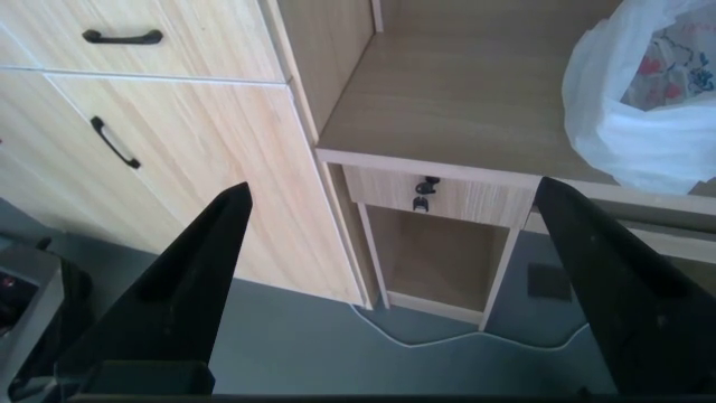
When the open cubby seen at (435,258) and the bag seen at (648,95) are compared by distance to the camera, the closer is the bag.
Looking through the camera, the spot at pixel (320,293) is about 39.8 in away.
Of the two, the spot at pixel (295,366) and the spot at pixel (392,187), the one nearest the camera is the spot at pixel (392,187).
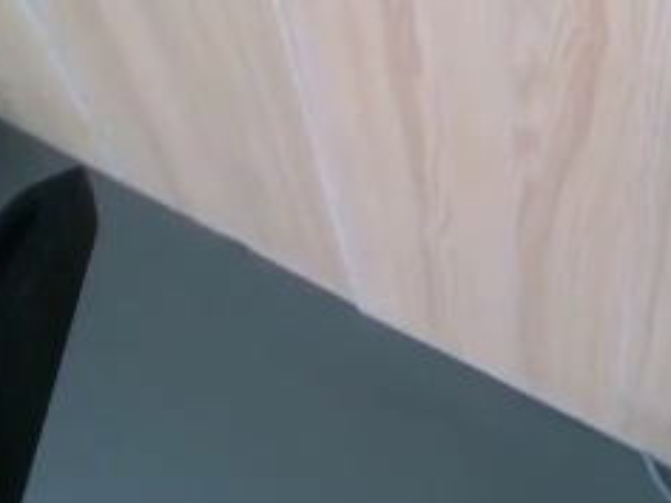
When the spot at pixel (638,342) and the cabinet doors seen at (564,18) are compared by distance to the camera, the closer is the cabinet doors seen at (564,18).
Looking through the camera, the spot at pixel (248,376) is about 47.1 in away.
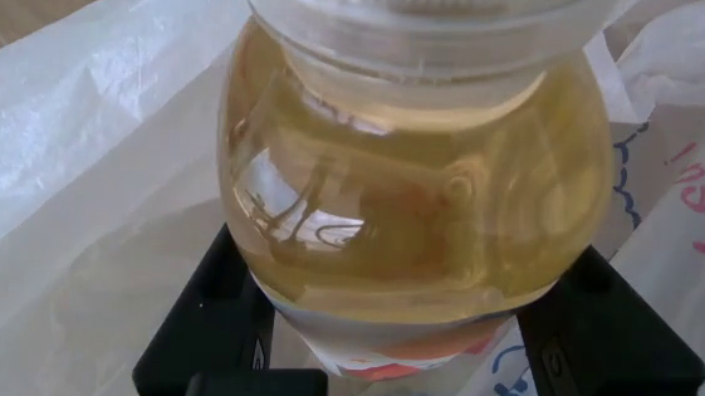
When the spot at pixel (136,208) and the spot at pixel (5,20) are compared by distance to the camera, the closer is the spot at pixel (136,208).
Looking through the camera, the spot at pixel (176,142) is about 8.8 in away.
